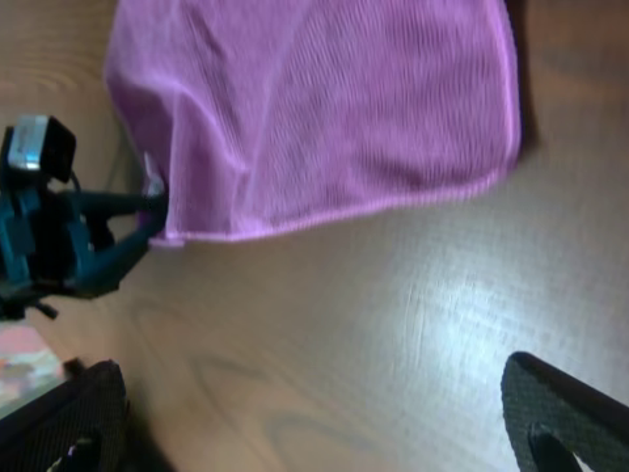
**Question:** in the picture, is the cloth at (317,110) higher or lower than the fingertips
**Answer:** higher

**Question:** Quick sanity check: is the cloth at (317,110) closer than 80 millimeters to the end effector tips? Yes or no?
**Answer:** no

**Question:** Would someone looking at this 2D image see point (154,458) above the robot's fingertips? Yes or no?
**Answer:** no

